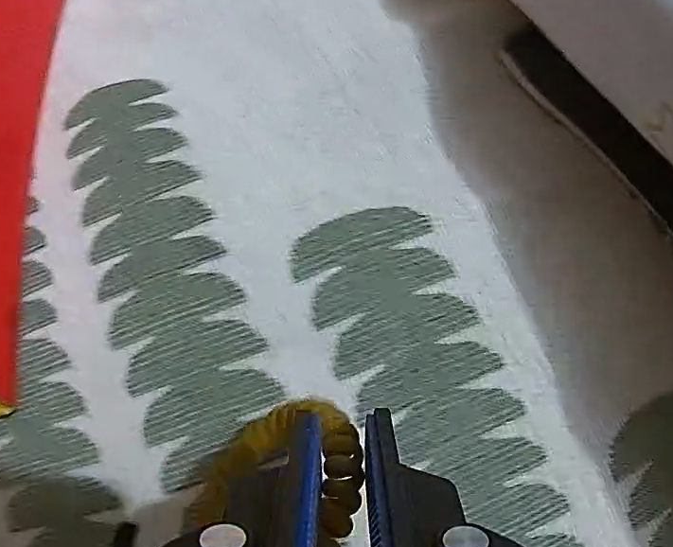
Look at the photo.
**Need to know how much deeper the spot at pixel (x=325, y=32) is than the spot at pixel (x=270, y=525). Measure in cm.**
The spot at pixel (x=325, y=32) sits 14.3 cm further back.

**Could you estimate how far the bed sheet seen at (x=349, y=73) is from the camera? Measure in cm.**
Estimated at 21.8 cm.

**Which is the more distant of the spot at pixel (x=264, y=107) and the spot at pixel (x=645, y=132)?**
The spot at pixel (x=264, y=107), it's more distant.

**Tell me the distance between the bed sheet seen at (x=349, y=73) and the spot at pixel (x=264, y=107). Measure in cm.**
Approximately 3.6 cm.

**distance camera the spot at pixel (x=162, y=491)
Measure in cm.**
The spot at pixel (x=162, y=491) sits about 16.7 cm away.

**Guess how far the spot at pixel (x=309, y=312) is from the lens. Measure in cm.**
Close to 18.2 cm.

